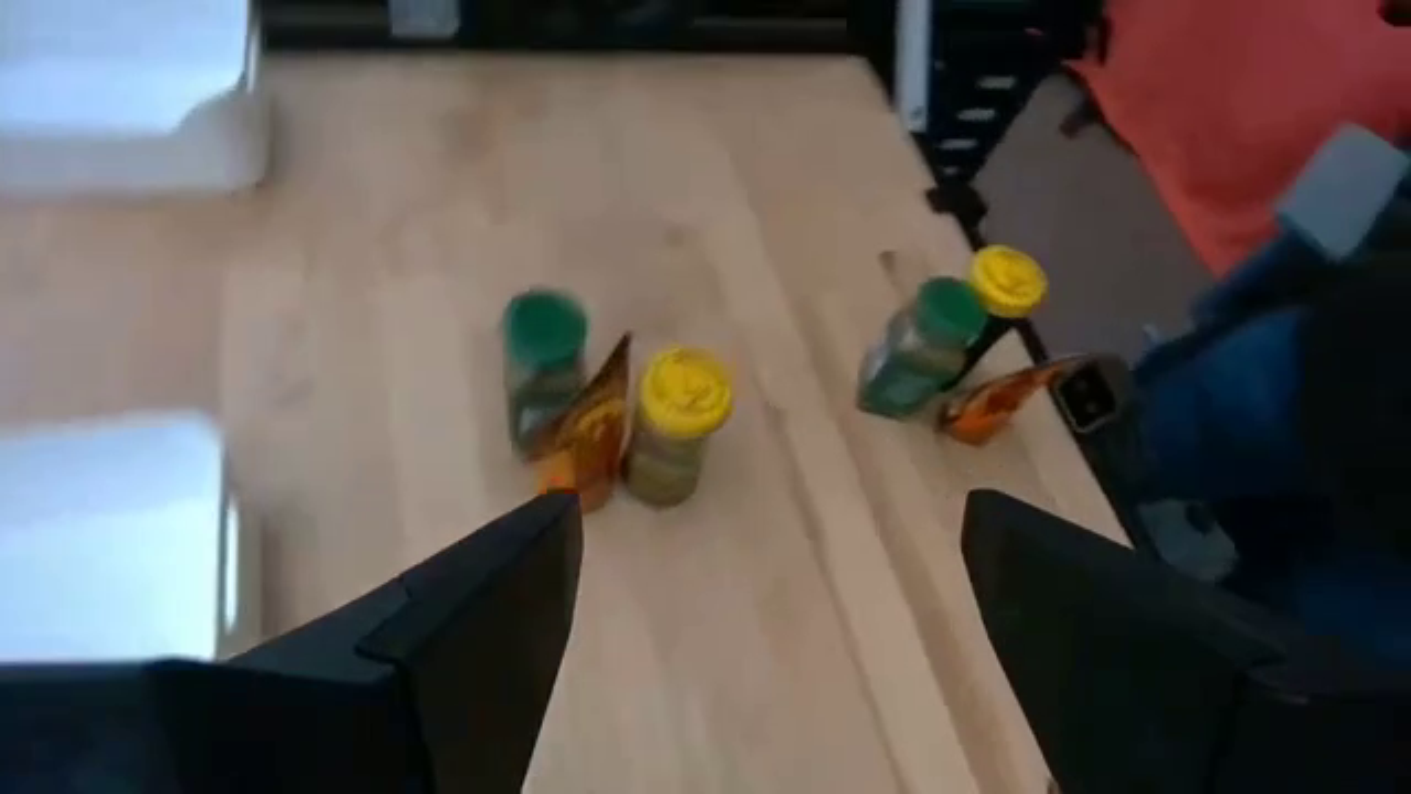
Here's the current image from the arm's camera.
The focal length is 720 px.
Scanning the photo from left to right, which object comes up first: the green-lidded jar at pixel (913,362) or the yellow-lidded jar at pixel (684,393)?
the yellow-lidded jar

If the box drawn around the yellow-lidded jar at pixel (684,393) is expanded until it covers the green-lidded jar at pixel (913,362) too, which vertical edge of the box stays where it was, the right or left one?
left

